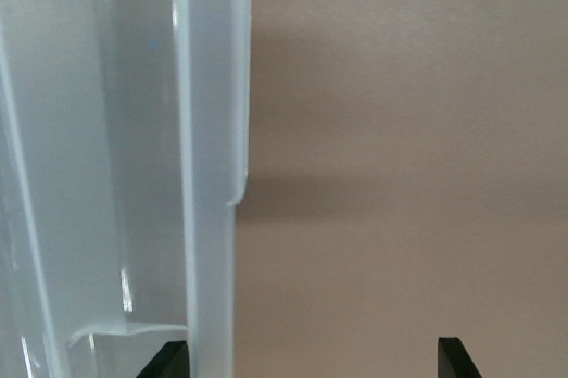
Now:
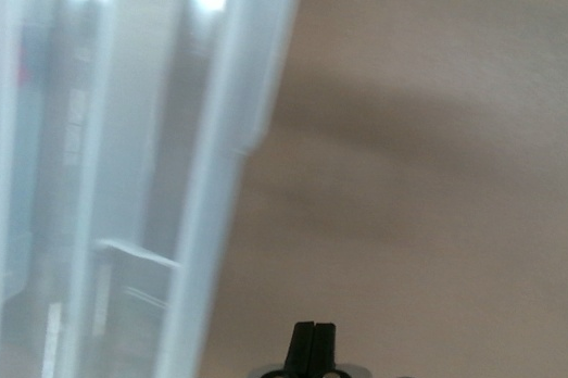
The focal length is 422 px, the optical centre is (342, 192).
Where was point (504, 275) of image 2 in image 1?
[456, 208]
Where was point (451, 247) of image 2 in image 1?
[404, 197]
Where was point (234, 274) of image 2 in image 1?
hidden
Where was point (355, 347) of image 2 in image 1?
[338, 315]
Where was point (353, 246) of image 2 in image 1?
[312, 223]
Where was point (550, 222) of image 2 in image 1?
[486, 150]
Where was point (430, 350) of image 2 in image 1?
[407, 294]
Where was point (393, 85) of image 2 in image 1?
[313, 54]
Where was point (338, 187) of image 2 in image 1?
[282, 171]
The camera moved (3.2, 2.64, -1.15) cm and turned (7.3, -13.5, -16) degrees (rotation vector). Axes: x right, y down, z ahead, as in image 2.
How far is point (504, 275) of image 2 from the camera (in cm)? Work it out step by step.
In image 1: (456, 208)
Lens distortion: small
Without the rotation = (456, 208) rotated by (-7.3, 13.5, 16) degrees = (556, 316)
Disparity in x = 556 - 504 = 52 px
Pixels from centre = 556 - 342 = 214 px
Depth = (focal length * move right - pixels from centre * move ahead) / disparity = (422 * 3.2 - 214 * (-1.15)) / 52 = (1350.4 - (-246.1)) / 52 = 1596.5 / 52 = 30.7 cm
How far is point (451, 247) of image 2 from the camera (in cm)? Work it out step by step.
In image 1: (404, 197)
Lens distortion: small
Without the rotation = (404, 197) rotated by (-7.3, 13.5, 16) degrees = (500, 286)
Disparity in x = 500 - 451 = 49 px
Pixels from centre = 500 - 342 = 158 px
Depth = (focal length * move right - pixels from centre * move ahead) / disparity = (422 * 3.2 - 158 * (-1.15)) / 49 = (1350.4 - (-181.7)) / 49 = 1532.1 / 49 = 31.3 cm
